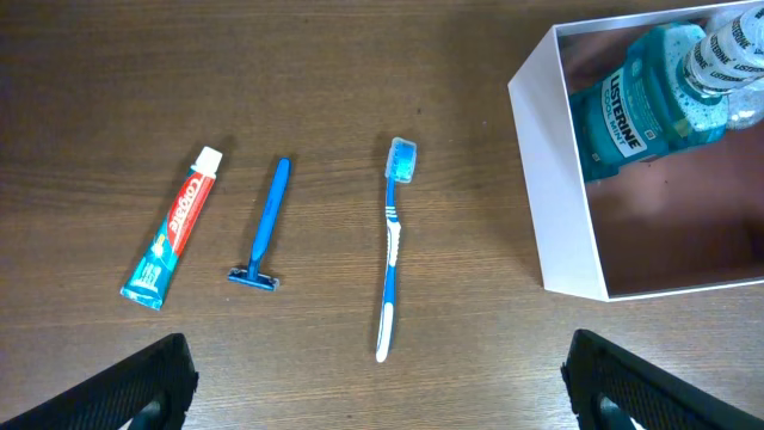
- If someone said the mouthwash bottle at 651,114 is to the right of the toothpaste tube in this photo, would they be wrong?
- no
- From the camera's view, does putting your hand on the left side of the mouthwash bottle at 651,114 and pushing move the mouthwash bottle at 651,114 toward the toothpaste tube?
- no
